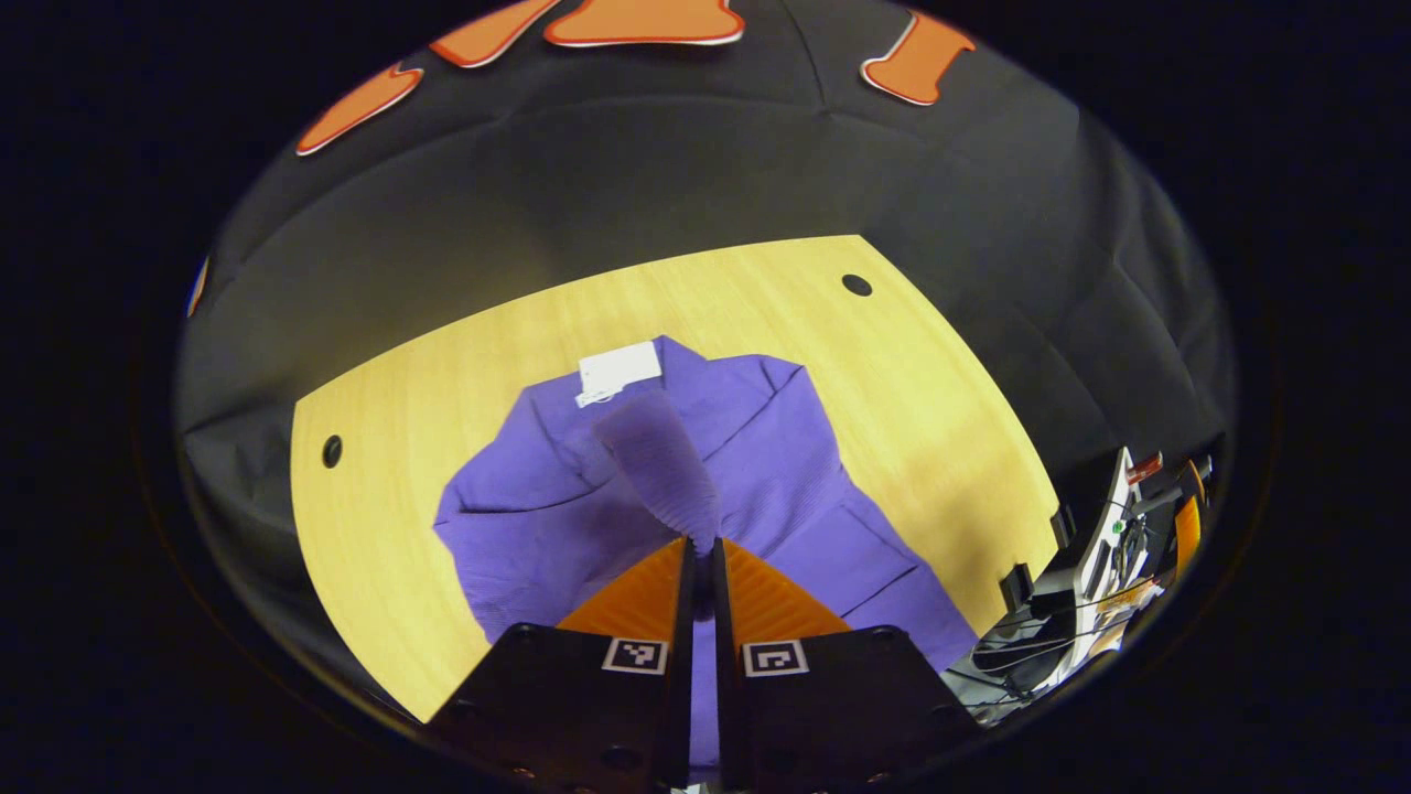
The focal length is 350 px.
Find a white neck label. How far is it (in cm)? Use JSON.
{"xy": [618, 372], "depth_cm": 38.8}
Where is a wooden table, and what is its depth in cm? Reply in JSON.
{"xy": [905, 375], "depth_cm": 41.7}
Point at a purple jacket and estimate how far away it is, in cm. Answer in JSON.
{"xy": [772, 464], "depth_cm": 34.5}
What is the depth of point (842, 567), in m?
0.29
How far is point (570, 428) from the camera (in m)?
0.35
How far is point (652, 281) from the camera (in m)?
0.46
